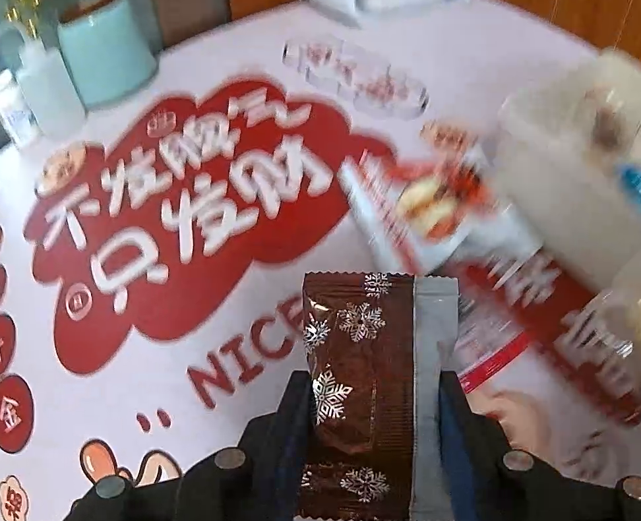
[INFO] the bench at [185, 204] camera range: 31.7 centimetres
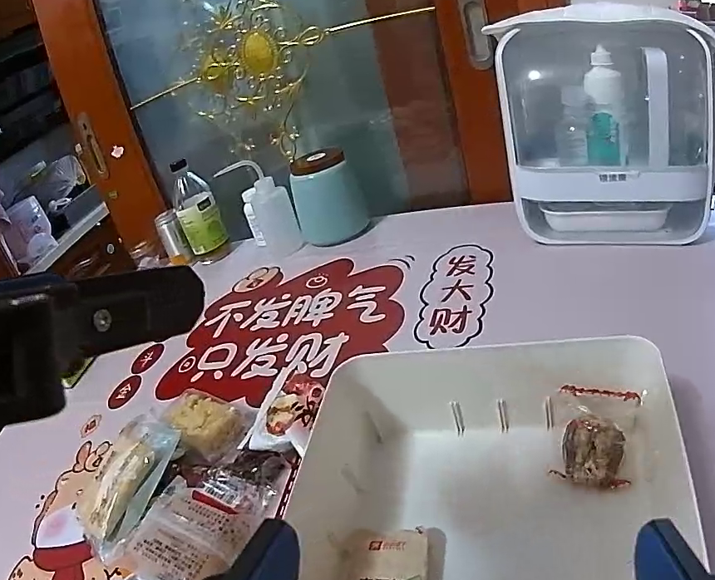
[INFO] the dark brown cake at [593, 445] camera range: 31.5 centimetres
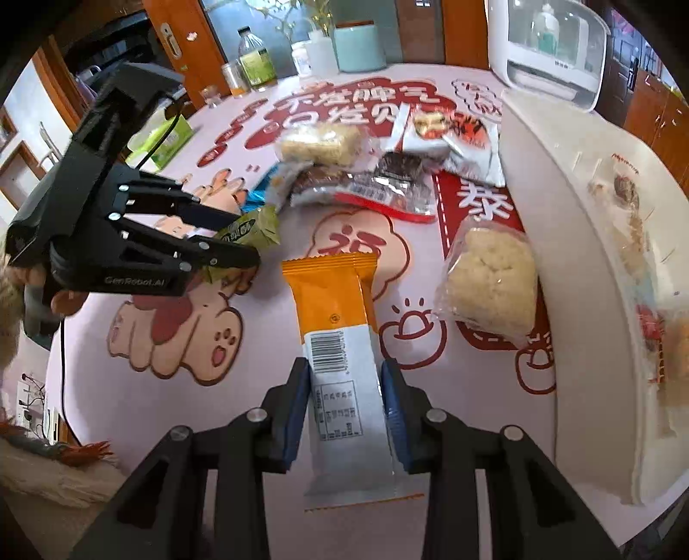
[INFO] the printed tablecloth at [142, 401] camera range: 17.0 centimetres
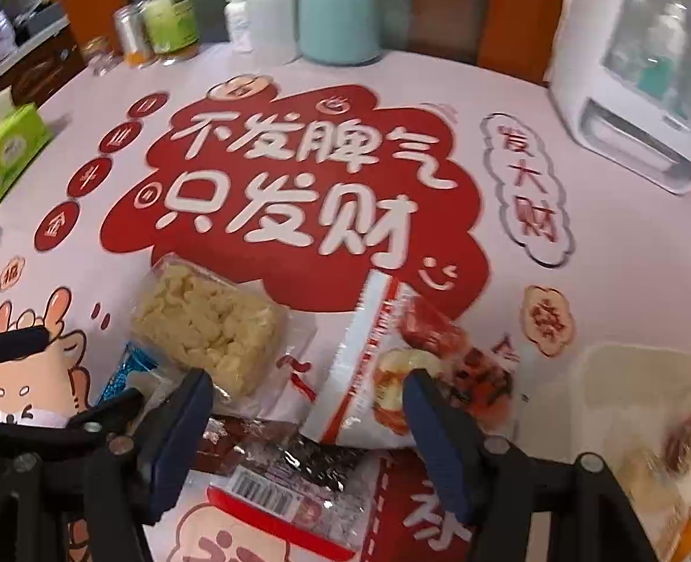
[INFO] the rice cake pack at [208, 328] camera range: 18.4 centimetres
